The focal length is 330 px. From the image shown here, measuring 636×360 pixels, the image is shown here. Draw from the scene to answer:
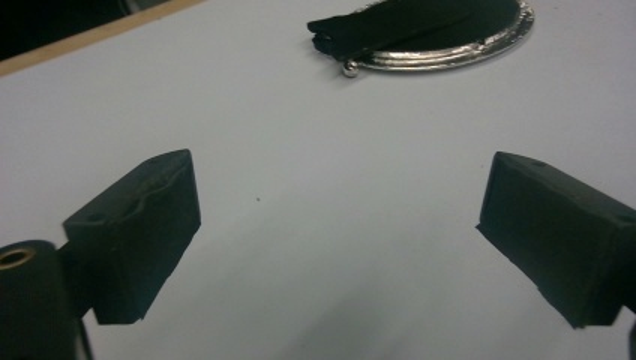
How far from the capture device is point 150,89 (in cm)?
26.7

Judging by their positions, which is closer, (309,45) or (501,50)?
(501,50)

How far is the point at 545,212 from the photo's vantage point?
7.1 centimetres

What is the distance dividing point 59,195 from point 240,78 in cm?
14.9

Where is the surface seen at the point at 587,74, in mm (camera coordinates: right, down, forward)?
(193, -76, 232)

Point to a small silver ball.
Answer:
(350, 68)

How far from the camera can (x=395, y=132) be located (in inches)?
8.13

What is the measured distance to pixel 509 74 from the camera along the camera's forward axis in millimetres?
240

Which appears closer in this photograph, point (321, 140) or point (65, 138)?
point (321, 140)

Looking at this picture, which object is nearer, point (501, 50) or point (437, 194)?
point (437, 194)

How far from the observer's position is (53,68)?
1.011 feet

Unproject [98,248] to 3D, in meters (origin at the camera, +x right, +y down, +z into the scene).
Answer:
(-0.041, 0.013, 0.060)

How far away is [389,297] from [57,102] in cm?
29.7

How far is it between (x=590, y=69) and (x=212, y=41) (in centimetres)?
31.8

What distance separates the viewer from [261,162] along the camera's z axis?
7.78 inches

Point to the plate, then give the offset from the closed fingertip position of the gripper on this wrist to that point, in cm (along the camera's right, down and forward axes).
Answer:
[458, 54], offset (10.4, -9.3, 14.4)

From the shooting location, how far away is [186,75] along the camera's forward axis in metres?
0.276

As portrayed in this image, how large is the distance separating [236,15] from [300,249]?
0.304 m

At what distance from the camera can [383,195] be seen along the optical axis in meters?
0.174
